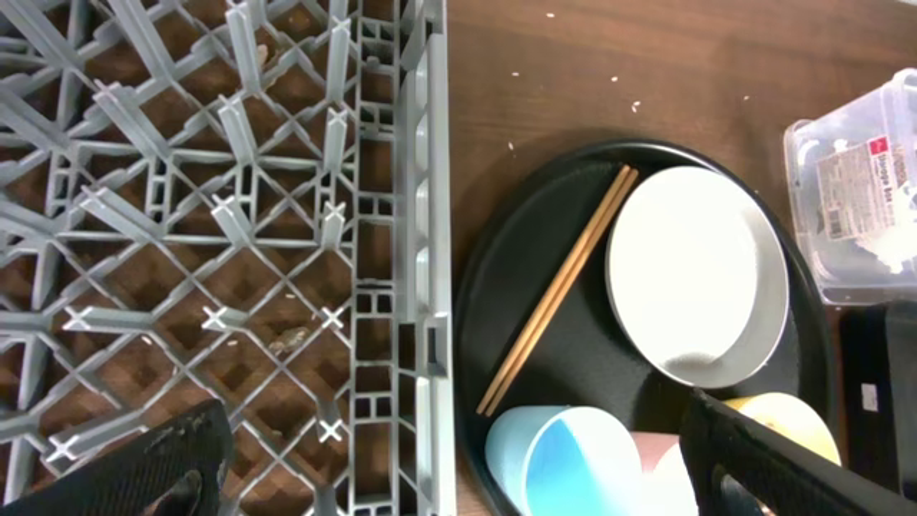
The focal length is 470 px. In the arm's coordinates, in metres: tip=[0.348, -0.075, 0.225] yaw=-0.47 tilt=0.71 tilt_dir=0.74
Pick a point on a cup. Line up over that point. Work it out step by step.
Cup: at (562, 450)
Going straight down, the gripper lands at: (361, 374)
Error right in the picture ≈ 0.129 m
Error up in the picture ≈ -0.049 m
Picture right, in the arm's axes = (cos(yaw), sin(yaw)) = (cos(-0.47), sin(-0.47)) = (0.892, -0.453)
Picture up, in the arm's axes = (-sin(yaw), cos(yaw)) = (0.453, 0.892)
Move = error right × picture right + error up × picture up = 0.129 × (0.892, -0.453) + (-0.049) × (0.453, 0.892) = (0.093, -0.102) m
New position = tip + move = (0.348, -0.075) + (0.093, -0.102) = (0.441, -0.177) m
Distance to move = √(0.093² + (-0.102)²) = 0.138 m
Lined up before the move (within 0.02 m)? 0.138 ≥ 0.02, so no
